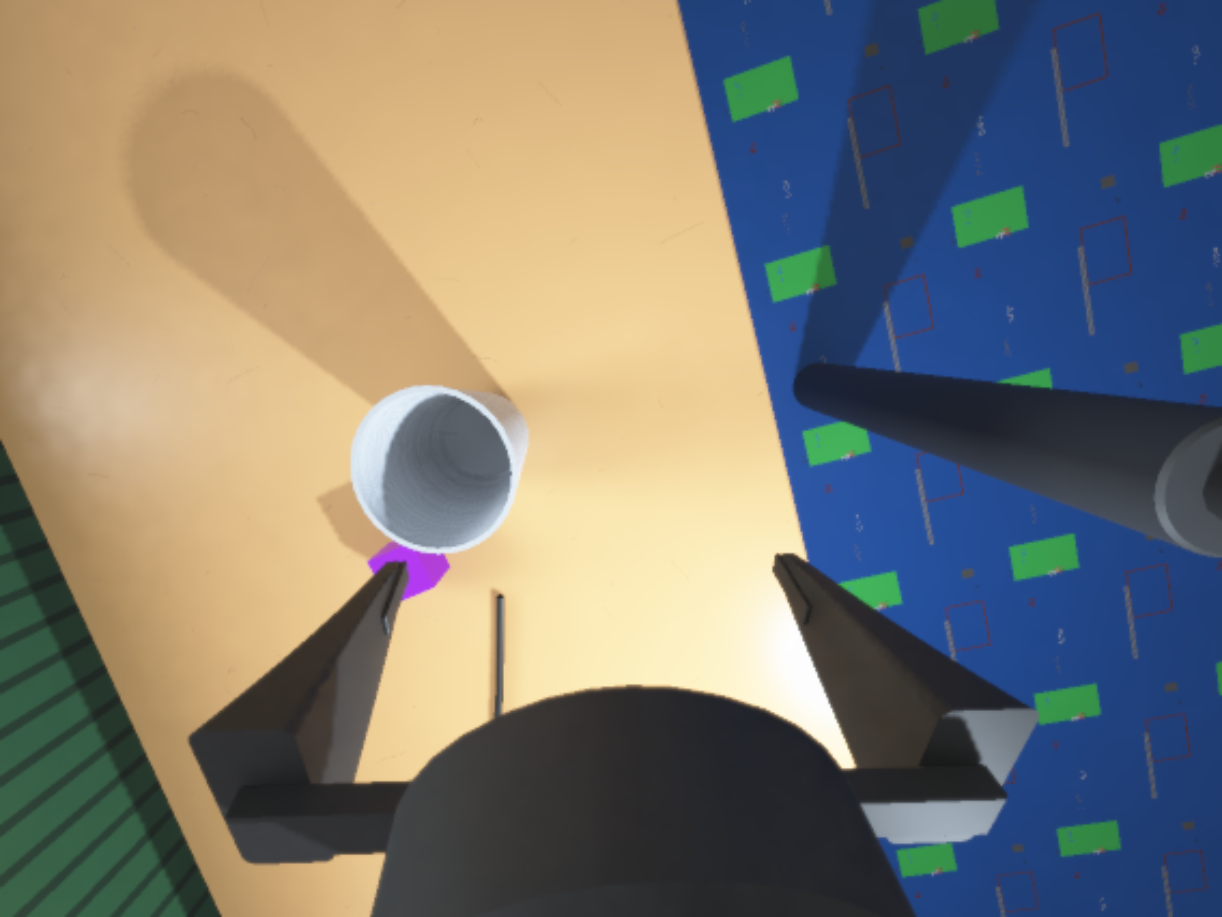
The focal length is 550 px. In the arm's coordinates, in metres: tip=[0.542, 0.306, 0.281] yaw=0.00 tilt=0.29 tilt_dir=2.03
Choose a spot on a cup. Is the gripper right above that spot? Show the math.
Cup: at (439, 466)
Going straight down, the gripper lands at: (612, 430)
Gap right in the image ≈ -0.117 m
Gap up in the image ≈ -0.022 m
Image right, in the arm's axes = (cos(yaw), sin(yaw)) = (cos(0.00), sin(0.00)) = (1.000, 0.000)
Image up, in the arm's axes = (-sin(yaw), cos(yaw)) = (0.000, 1.000)
Move = gap right × image right + gap up × image up = -0.117 × (1.000, 0.000) + (-0.022) × (0.000, 1.000) = (-0.117, -0.022) m
Goal = tip + move = (0.542, 0.306) + (-0.117, -0.022) = (0.425, 0.284) m
Length of the move = √((-0.117)² + (-0.022)²) = 0.119 m
Lined up (within 0.02 m)? 0.119 ≥ 0.02, so no
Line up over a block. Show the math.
Block: at (418, 565)
Going straight down, the gripper lands at: (612, 430)
Gap right in the image ≈ -0.131 m
Gap up in the image ≈ -0.089 m
Image right, in the arm's axes = (cos(yaw), sin(yaw)) = (cos(0.00), sin(0.00)) = (1.000, 0.000)
Image up, in the arm's axes = (-sin(yaw), cos(yaw)) = (0.000, 1.000)
Move = gap right × image right + gap up × image up = -0.131 × (1.000, 0.000) + (-0.089) × (0.000, 1.000) = (-0.131, -0.089) m
Goal = tip + move = (0.542, 0.306) + (-0.131, -0.089) = (0.411, 0.217) m
Length of the move = √((-0.131)² + (-0.089)²) = 0.158 m
Already lined up (within 0.02 m)? 0.158 ≥ 0.02, so no
